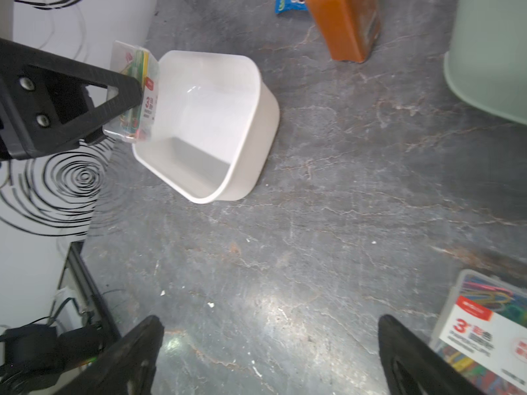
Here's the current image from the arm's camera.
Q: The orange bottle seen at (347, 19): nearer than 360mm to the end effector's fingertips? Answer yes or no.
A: yes
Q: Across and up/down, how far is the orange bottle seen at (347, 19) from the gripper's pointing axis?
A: 64mm right; 129mm up
